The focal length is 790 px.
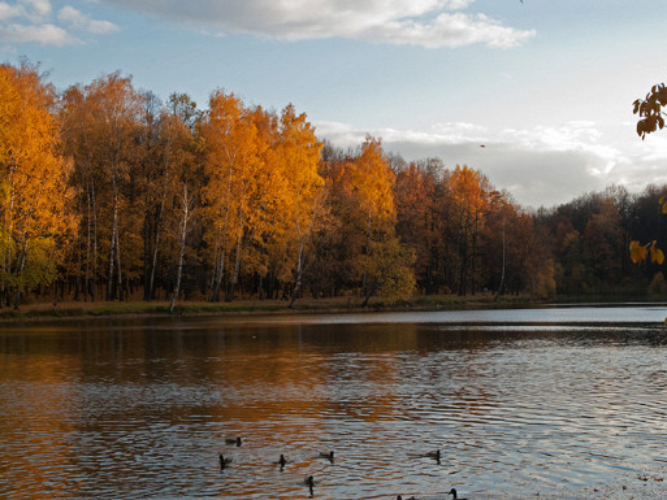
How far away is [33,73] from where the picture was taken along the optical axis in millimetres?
55831

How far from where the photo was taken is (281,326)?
46766 mm

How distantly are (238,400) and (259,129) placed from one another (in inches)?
1953

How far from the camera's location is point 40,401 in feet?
63.7

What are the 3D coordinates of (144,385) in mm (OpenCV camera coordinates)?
(-5198, 3740, 22148)

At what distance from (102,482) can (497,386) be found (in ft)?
40.0

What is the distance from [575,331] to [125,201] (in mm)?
34624

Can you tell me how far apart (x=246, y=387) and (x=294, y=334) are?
18.8m

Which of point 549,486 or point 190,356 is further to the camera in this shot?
point 190,356

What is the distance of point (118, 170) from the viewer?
58459 millimetres

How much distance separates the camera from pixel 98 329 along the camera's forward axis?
44168 mm

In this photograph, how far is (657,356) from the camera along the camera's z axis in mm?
28620

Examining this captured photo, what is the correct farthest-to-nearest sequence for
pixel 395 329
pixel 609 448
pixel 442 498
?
pixel 395 329 → pixel 609 448 → pixel 442 498

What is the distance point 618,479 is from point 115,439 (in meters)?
8.98

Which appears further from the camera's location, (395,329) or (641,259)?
(395,329)

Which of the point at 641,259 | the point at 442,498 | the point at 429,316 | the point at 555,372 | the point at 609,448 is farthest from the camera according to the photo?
the point at 429,316

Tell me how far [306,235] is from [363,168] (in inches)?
449

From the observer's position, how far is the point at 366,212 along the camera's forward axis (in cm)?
7145

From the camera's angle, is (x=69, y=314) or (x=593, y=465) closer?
(x=593, y=465)

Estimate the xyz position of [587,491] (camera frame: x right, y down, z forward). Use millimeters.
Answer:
(3465, 3308, 10589)

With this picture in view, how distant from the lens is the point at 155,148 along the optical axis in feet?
206

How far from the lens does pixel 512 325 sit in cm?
4872

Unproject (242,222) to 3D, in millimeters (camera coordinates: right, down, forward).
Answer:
(-6931, -2087, 60813)
